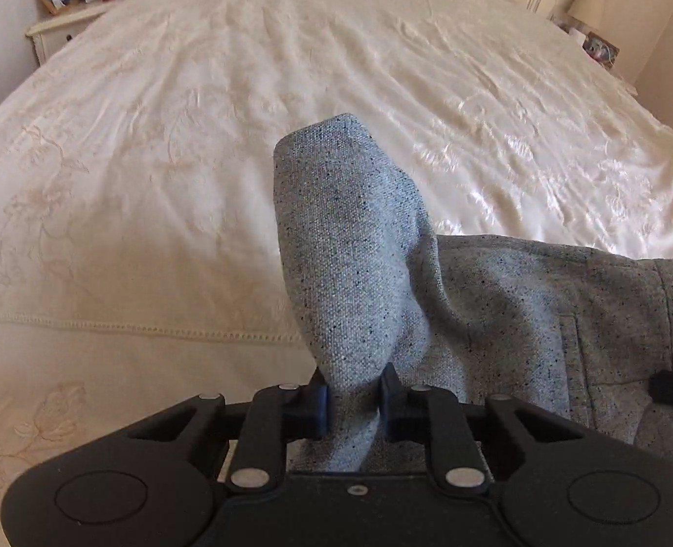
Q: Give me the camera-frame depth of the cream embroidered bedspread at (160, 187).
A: 0.317m.
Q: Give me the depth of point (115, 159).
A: 0.332m.
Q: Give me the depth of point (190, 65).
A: 0.472m.
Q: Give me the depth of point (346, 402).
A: 0.124m.
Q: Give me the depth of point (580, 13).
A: 1.239m.
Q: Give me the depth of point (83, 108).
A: 0.376m.
